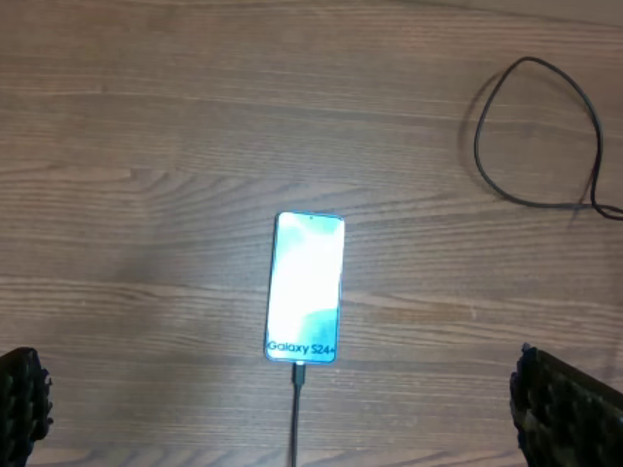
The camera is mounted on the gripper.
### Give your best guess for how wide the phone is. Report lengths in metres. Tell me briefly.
The true width of the phone is 0.076 m.

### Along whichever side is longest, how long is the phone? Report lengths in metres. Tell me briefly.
A ruler laid along the phone would read about 0.157 m.

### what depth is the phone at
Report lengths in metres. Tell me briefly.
From the lens, the phone is about 0.495 m away.

